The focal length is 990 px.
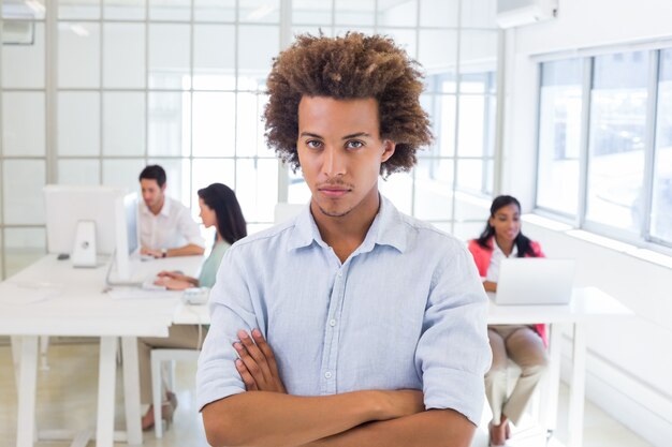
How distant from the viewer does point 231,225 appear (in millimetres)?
4605

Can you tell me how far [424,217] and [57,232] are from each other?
247cm

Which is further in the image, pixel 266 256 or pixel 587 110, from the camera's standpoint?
pixel 587 110

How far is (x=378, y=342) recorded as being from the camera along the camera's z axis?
5.09 feet

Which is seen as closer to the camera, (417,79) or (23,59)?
(417,79)

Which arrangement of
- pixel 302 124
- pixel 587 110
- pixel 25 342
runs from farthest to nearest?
pixel 587 110, pixel 25 342, pixel 302 124

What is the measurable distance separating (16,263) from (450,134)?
113 inches

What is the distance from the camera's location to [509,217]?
475 cm

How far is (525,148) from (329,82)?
16.3 feet

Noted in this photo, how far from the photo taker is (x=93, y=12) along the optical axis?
20.0 ft

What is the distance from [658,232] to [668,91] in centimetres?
68

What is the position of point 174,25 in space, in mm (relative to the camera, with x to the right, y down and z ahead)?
(-995, -1223, 6121)

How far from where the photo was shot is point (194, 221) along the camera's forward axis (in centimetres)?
585

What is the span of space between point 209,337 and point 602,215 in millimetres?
4216

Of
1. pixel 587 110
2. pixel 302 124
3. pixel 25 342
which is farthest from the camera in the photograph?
pixel 587 110

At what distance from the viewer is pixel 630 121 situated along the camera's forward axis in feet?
16.9

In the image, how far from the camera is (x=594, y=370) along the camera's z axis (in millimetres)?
5195

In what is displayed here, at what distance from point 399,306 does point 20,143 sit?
5.06 metres

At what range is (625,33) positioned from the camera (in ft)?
15.7

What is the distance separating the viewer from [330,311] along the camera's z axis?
156 centimetres

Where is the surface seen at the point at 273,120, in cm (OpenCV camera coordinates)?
(-10, -17, 166)

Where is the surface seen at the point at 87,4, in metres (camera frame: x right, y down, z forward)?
(-1.52, -1.34, 6.08)

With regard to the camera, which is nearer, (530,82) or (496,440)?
(496,440)
